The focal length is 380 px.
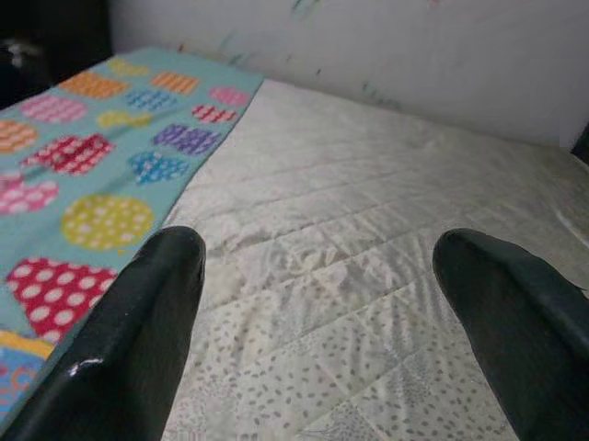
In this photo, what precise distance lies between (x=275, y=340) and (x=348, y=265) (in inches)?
8.02

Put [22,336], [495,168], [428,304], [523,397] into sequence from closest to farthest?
[523,397], [22,336], [428,304], [495,168]

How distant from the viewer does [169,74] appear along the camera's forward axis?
115.4 centimetres

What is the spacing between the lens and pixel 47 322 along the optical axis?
1.448ft

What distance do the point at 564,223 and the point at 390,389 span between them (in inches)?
29.94

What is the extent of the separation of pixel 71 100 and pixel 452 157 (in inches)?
41.10

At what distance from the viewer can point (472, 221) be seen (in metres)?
0.843

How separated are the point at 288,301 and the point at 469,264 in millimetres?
475

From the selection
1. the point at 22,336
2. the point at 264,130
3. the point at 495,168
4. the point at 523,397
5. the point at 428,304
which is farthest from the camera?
the point at 495,168

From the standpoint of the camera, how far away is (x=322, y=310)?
0.545 m

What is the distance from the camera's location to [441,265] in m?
0.100

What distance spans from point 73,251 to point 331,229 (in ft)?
1.391

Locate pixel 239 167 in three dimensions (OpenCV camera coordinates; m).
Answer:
(-0.126, -0.116, 0.822)

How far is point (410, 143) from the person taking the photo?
115.2 cm

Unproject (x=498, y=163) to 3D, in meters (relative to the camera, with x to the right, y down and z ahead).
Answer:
(0.636, -0.182, 1.176)

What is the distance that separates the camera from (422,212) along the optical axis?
829 mm

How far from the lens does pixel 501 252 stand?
0.080m

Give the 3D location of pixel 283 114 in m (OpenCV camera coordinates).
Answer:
(-0.039, -0.320, 1.123)

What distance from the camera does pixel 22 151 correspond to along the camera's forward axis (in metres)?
0.698

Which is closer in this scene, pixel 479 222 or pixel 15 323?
pixel 15 323

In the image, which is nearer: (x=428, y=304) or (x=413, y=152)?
(x=428, y=304)

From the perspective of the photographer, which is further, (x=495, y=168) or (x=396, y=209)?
(x=495, y=168)

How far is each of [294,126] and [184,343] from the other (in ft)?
3.358
